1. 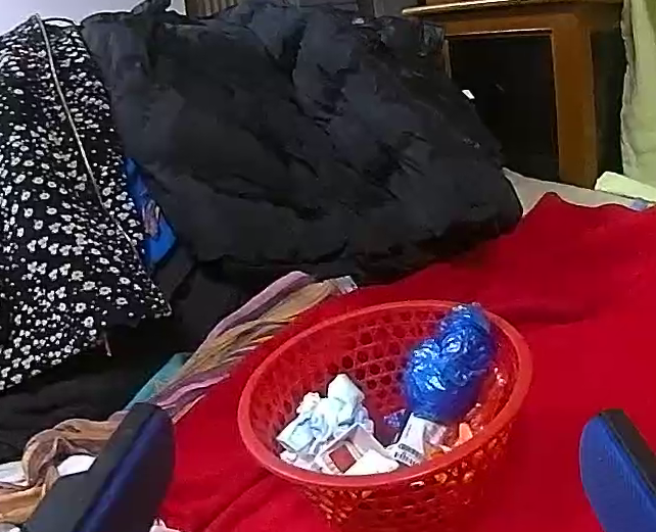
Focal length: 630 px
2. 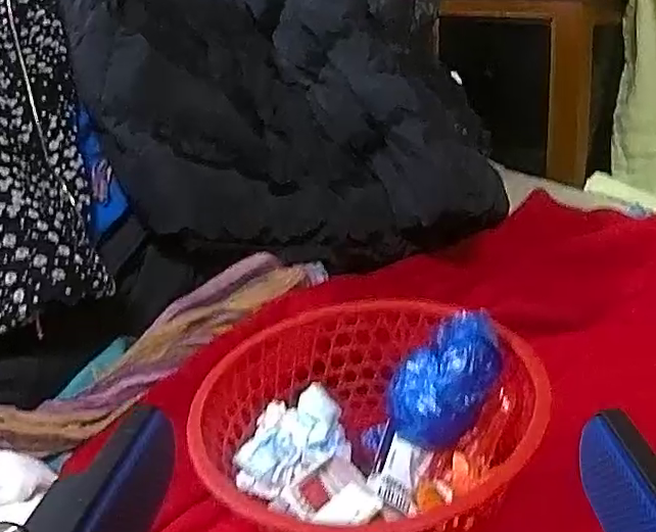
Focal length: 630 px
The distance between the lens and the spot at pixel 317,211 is seventy-three centimetres.
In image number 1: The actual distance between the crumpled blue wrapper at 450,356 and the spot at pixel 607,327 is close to thirty-five centimetres.
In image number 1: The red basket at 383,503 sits forty-three centimetres from the camera.
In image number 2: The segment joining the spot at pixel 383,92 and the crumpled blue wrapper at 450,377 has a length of forty-three centimetres.
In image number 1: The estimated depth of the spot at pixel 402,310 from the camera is sixty centimetres.
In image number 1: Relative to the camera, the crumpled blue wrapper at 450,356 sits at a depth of fifty centimetres.
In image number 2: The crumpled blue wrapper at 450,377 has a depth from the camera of forty-two centimetres.
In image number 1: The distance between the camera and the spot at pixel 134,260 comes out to sixty-nine centimetres.
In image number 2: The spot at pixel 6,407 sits fifty-six centimetres from the camera.
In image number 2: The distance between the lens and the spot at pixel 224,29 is eighty-seven centimetres.
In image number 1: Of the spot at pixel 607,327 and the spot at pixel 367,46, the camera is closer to the spot at pixel 607,327.
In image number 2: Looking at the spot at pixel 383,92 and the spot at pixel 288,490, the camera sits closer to the spot at pixel 288,490.
